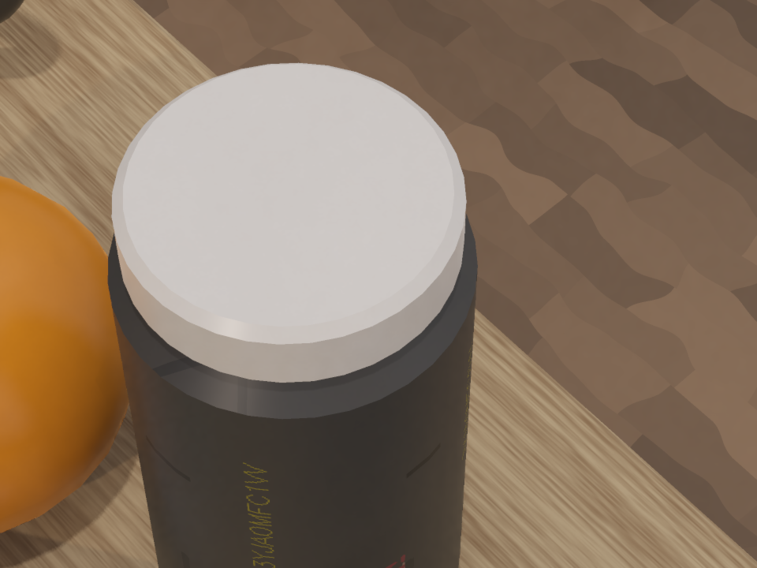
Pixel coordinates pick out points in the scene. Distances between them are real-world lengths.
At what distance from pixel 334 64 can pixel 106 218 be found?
4.128ft

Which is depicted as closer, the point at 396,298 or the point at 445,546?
the point at 396,298

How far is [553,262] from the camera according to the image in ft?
5.386

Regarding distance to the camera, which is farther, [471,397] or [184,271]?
[471,397]

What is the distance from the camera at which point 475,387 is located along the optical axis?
482 millimetres

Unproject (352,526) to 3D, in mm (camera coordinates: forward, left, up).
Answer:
(382, 5, -43)

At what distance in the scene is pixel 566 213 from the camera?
5.474 ft

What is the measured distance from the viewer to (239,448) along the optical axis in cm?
36.0

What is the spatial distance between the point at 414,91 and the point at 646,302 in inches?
10.64

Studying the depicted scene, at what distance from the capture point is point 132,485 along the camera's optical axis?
1.535 feet

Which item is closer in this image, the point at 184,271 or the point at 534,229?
the point at 184,271

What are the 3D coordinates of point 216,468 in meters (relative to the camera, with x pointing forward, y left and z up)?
(0.368, 0.028, -0.031)

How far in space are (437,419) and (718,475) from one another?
118.9 cm

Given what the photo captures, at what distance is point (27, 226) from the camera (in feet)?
1.399

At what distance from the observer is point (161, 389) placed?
0.358 metres

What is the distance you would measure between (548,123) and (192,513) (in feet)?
4.441

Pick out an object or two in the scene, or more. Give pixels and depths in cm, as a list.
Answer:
- jar [296, 323]: 33.7 cm

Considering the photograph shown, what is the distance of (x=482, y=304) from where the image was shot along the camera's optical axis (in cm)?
161.9
